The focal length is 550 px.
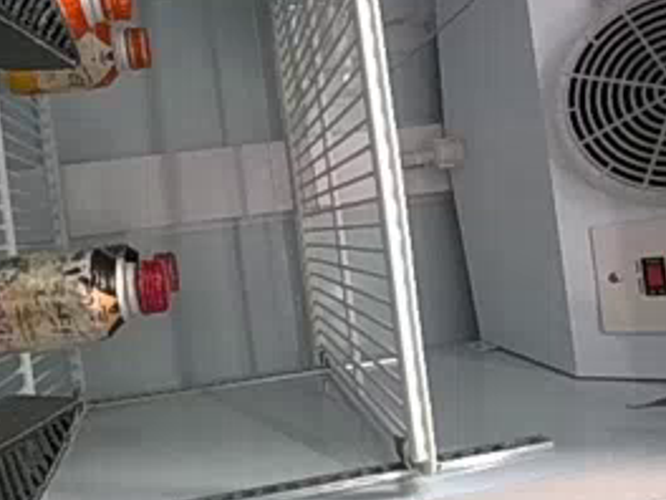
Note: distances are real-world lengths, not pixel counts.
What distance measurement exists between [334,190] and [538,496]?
267 millimetres

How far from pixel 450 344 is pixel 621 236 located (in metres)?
0.269

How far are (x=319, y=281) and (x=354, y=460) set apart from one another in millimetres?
288

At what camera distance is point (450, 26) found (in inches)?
25.05

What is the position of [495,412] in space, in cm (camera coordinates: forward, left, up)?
(46.7, -13.1, -13.3)

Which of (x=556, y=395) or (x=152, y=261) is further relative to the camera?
(x=556, y=395)

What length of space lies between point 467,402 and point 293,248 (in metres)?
0.284

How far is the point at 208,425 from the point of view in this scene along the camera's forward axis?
1.649ft

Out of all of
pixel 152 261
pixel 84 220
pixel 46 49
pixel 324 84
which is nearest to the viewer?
pixel 46 49

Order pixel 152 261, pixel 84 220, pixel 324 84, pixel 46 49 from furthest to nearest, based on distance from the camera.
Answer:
pixel 84 220 > pixel 324 84 > pixel 152 261 > pixel 46 49

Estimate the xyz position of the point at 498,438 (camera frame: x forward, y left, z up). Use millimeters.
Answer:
(417, -119, -137)

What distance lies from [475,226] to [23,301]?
488mm

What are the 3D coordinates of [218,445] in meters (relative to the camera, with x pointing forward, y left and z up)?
(0.453, 0.096, -0.162)

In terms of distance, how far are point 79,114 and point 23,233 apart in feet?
0.509

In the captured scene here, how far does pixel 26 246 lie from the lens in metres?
0.568

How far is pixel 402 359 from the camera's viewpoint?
335 millimetres

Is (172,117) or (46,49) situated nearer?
(46,49)

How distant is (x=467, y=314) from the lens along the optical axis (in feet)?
2.359

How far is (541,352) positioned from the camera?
57.1 cm

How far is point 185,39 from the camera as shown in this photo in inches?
25.15

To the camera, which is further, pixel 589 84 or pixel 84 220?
pixel 84 220

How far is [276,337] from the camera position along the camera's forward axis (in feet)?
2.250

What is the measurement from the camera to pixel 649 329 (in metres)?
0.493
